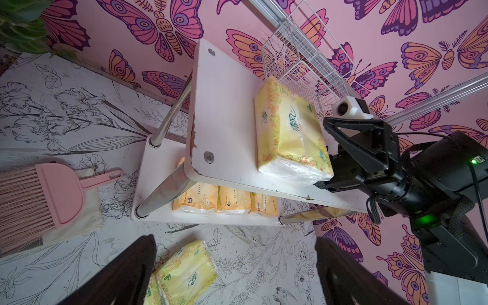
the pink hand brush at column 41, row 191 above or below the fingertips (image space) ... above
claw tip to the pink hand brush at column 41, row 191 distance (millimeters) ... 425
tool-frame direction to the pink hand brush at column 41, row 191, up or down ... down
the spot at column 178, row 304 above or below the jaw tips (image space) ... below
